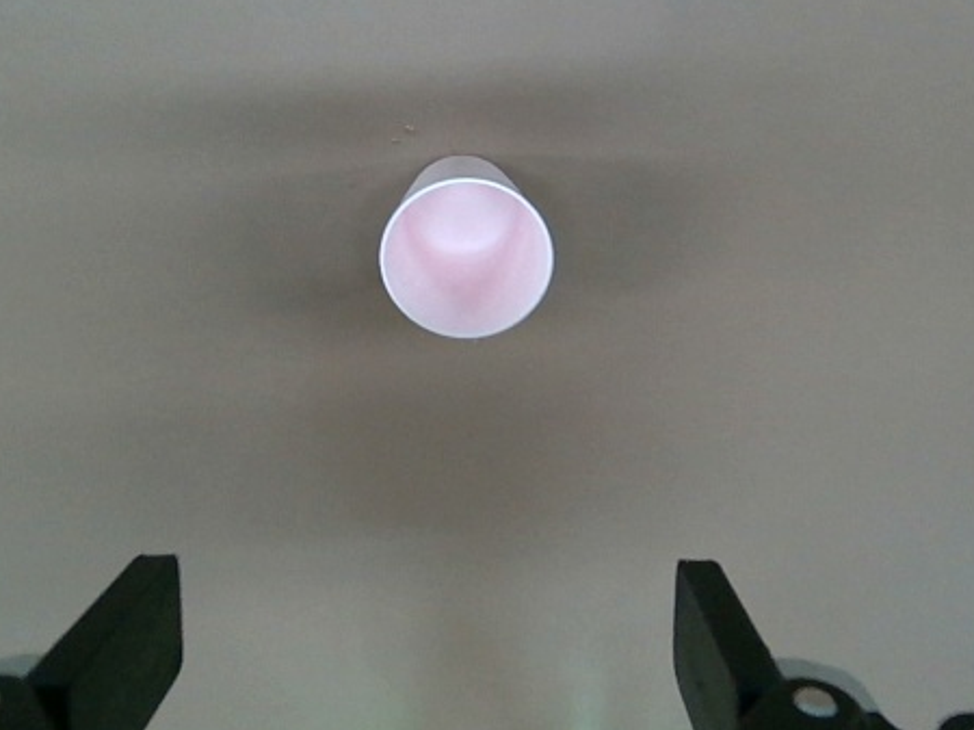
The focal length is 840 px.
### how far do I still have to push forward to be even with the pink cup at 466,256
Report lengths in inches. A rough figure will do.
Roughly 12 in.

